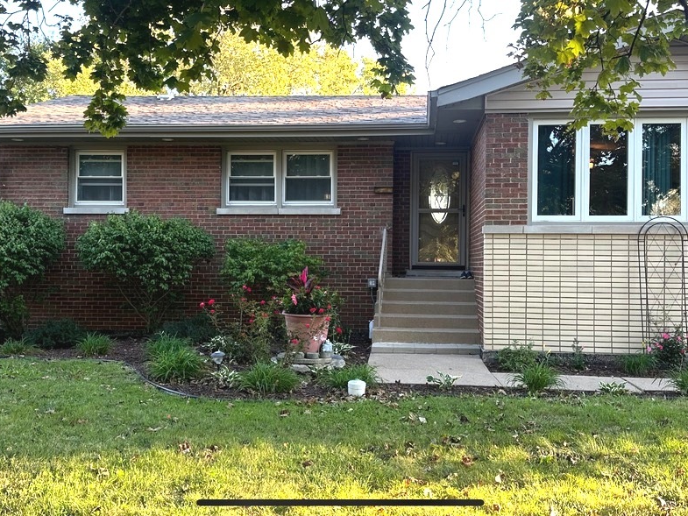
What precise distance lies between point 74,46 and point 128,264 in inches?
176

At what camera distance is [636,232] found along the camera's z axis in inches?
295

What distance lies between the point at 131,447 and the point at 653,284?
20.9 ft

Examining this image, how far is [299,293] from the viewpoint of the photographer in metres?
7.95

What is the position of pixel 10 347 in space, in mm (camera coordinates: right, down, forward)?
(-4399, 1181, 8065)

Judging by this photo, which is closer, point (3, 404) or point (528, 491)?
point (528, 491)

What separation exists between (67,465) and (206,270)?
21.1 feet

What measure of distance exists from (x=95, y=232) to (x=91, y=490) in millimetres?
6309

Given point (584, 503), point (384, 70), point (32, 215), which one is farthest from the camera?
point (32, 215)

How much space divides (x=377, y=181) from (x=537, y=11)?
537 centimetres

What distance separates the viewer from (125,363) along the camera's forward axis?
7366mm

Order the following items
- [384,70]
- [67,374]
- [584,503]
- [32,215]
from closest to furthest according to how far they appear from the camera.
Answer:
[584,503]
[384,70]
[67,374]
[32,215]

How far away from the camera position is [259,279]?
883 centimetres

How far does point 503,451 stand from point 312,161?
6.89 m

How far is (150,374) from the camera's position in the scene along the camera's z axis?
6506 mm

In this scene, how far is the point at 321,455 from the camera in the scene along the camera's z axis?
3.90m

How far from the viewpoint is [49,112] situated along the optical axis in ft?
35.1

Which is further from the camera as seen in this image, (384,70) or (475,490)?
(384,70)

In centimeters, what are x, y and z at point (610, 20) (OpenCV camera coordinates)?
(194, -173, 447)

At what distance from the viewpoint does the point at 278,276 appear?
8.67 meters

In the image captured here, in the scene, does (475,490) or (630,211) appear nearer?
(475,490)

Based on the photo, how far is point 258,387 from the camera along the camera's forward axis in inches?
228

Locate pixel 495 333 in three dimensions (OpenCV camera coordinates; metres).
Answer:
(1.91, 0.95, 7.74)
